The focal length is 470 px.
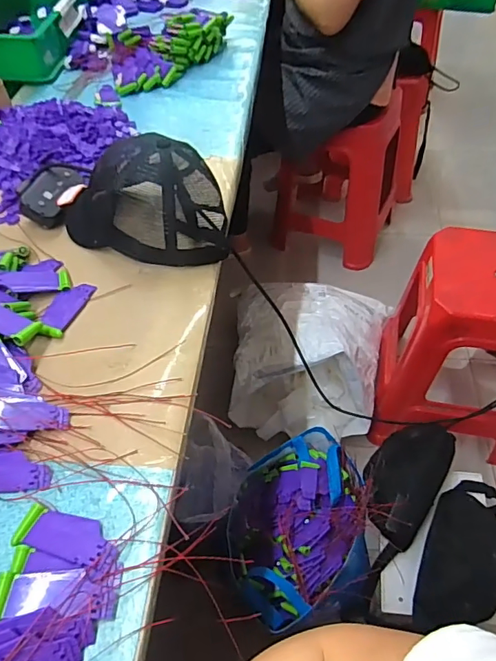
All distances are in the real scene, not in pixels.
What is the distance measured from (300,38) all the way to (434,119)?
137.5 centimetres

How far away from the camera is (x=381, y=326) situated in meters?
1.358

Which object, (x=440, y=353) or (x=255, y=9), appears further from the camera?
(x=255, y=9)

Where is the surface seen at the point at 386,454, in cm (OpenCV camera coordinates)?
(29.2, 26.6, 94.9)

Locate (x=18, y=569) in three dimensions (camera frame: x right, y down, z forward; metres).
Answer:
(-0.187, 0.197, 0.373)

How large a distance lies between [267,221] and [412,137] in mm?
648

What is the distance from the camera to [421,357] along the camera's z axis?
3.449ft

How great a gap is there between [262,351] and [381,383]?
0.324 metres

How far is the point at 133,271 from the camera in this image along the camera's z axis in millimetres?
633

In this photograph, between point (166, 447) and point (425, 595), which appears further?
point (425, 595)

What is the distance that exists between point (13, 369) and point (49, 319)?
83 millimetres

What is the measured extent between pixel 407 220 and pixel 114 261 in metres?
1.534

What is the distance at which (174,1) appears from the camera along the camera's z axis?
4.182 feet

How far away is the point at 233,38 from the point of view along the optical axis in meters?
1.101

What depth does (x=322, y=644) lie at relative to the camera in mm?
307

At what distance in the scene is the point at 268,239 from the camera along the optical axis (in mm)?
1818

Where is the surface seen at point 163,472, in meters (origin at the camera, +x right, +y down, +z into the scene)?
(-0.080, 0.139, 0.441)

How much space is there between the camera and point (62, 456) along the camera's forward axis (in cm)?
44.8

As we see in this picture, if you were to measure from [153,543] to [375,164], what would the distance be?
55.10 inches

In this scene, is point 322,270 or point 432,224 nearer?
point 322,270

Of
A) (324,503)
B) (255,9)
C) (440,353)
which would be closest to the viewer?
(324,503)

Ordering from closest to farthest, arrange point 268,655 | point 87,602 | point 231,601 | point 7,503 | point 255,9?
point 268,655, point 87,602, point 7,503, point 231,601, point 255,9

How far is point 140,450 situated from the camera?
45.4 cm
